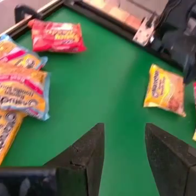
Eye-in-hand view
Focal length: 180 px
The width across the red packet at pixel (56,37) works out to 13.9 cm.
The depth of the red packet at pixel (56,37) is 48.2 cm.
The actual distance between the orange-and-blue packet at pixel (4,89) and the red packet at pixel (56,37) is close to 22.3 cm.
